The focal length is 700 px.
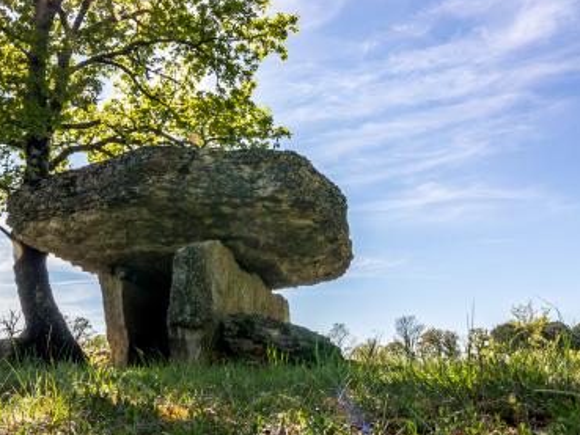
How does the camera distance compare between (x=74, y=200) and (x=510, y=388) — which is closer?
(x=510, y=388)

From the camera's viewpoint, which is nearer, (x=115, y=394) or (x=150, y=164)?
(x=115, y=394)

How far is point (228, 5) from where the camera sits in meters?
18.8

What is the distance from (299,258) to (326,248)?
2.01ft

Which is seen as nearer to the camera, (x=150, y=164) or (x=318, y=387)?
(x=318, y=387)

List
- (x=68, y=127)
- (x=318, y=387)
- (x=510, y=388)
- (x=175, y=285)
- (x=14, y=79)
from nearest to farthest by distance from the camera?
1. (x=510, y=388)
2. (x=318, y=387)
3. (x=175, y=285)
4. (x=14, y=79)
5. (x=68, y=127)

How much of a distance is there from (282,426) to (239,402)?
904mm

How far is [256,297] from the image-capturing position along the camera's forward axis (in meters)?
13.9

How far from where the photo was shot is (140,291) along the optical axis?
13958 mm

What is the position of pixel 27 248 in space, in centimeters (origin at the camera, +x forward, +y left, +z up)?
(1709, 660, -79)

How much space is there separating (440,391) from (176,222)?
8.76 meters

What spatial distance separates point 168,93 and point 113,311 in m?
9.04

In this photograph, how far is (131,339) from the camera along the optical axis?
13.3m

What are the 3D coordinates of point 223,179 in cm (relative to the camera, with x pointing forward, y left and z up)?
(1222, 117, 66)

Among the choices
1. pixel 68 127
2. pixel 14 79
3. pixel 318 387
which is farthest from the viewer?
pixel 68 127

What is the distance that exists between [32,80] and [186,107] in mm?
5487

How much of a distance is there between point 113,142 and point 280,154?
326 inches

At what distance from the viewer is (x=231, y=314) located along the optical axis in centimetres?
1195

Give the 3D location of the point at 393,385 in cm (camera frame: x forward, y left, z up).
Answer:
(490, -71, -117)

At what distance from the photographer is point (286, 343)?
36.6ft

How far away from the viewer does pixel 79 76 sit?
1876 cm

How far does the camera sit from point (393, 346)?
6.38 meters

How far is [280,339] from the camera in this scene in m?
11.2
